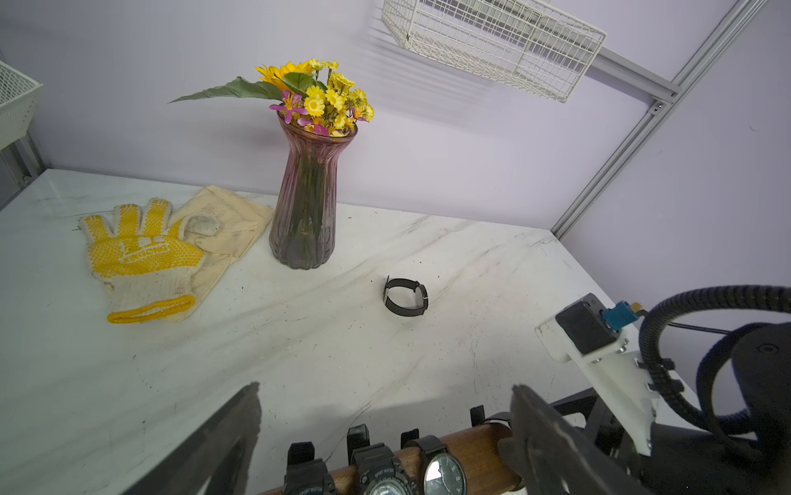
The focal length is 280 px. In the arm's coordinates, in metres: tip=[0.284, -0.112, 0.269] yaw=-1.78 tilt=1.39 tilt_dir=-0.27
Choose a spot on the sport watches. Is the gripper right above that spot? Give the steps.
Sport watches: pixel (381, 476)
Spot straight below the gripper: below the picture
Offset right in the picture ≈ 0.043 m
Offset up in the picture ≈ 0.020 m
Picture right, in the arm's axes = (cos(yaw), sin(yaw)) = (cos(-1.78), sin(-1.78)) = (-0.208, -0.978)
Picture up, in the arm's axes = (-sin(yaw), cos(yaw)) = (0.978, -0.208)
Move = offset right · picture right + offset up · picture up = 0.043 · (-0.208, -0.978) + 0.020 · (0.978, -0.208) = (0.011, -0.046) m
New position = tip + move = (0.284, -0.112) + (0.011, -0.046) = (0.295, -0.158) m
Length of the move = √(0.011² + (-0.046)²) = 0.047 m
Lined up (within 0.02 m)? 0.047 ≥ 0.02, so no
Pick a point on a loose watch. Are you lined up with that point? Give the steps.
Loose watch: pixel (406, 297)
Spot straight below the gripper: below the picture
Offset right in the picture ≈ 0.107 m
Offset up in the picture ≈ 0.280 m
Picture right, in the arm's axes = (cos(yaw), sin(yaw)) = (cos(-1.78), sin(-1.78)) = (-0.208, -0.978)
Picture up, in the arm's axes = (-sin(yaw), cos(yaw)) = (0.978, -0.208)
Move = offset right · picture right + offset up · picture up = 0.107 · (-0.208, -0.978) + 0.280 · (0.978, -0.208) = (0.252, -0.163) m
New position = tip + move = (0.284, -0.112) + (0.252, -0.163) = (0.536, -0.275) m
Length of the move = √(0.252² + (-0.163)²) = 0.300 m
Lined up (within 0.02 m)? 0.300 ≥ 0.02, so no
